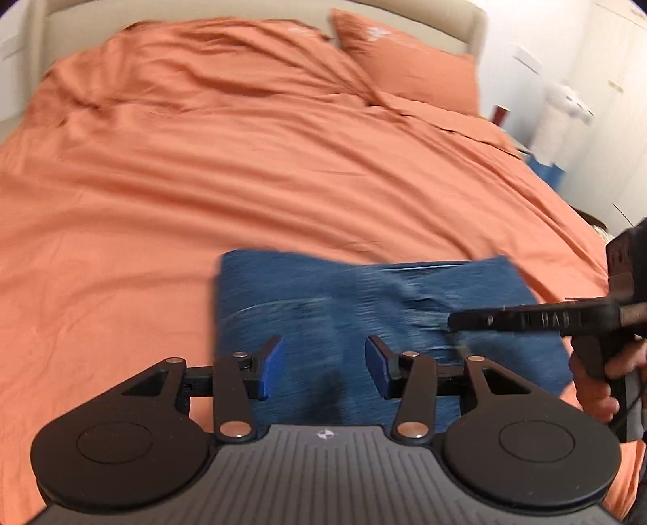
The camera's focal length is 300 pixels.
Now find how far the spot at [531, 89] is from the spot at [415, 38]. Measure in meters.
1.167 meters

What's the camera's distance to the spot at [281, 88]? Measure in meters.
0.616 meters

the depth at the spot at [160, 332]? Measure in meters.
0.221 meters

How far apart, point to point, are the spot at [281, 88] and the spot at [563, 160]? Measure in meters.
1.772 meters

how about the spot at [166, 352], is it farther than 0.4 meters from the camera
no

